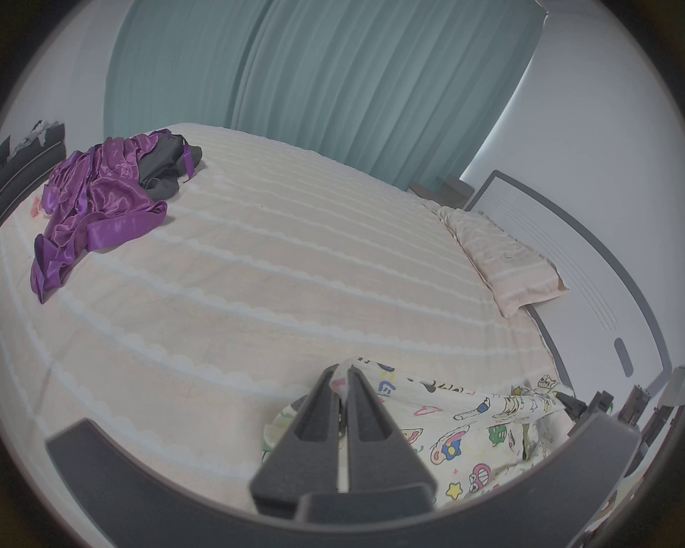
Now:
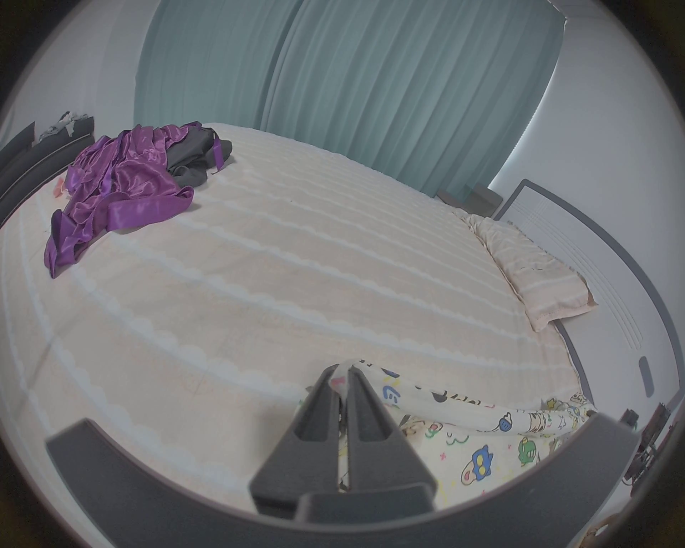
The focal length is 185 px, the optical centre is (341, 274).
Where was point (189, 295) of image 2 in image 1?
[173, 309]
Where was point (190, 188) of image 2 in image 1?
[163, 203]
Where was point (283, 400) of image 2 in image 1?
[263, 395]
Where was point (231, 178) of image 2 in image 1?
[203, 186]
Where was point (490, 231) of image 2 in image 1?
[459, 223]
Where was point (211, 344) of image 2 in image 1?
[197, 352]
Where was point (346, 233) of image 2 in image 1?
[315, 236]
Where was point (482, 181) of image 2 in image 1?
[454, 172]
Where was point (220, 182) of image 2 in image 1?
[192, 191]
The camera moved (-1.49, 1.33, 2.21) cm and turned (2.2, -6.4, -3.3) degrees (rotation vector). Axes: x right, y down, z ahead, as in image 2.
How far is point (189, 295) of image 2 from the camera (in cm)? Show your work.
Match in image 1: (173, 309)
Lens distortion: too large to triangulate
Depth by eye ≈ 15.1 cm
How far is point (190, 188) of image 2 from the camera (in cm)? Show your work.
Match in image 1: (163, 203)
Lens distortion: too large to triangulate
Depth by eye ≈ 21.7 cm
